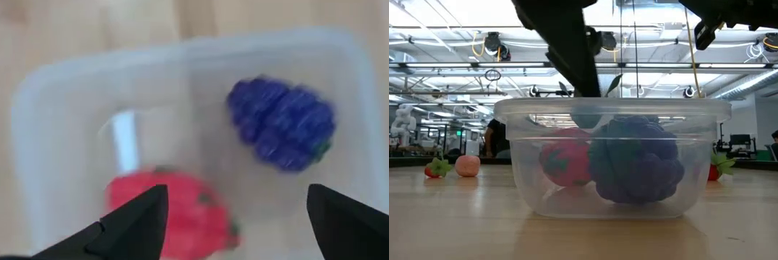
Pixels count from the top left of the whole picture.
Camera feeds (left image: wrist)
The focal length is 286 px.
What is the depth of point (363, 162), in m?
0.193
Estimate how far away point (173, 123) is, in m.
0.184
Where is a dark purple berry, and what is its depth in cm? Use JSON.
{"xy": [282, 123], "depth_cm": 14.4}
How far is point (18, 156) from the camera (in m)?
0.178
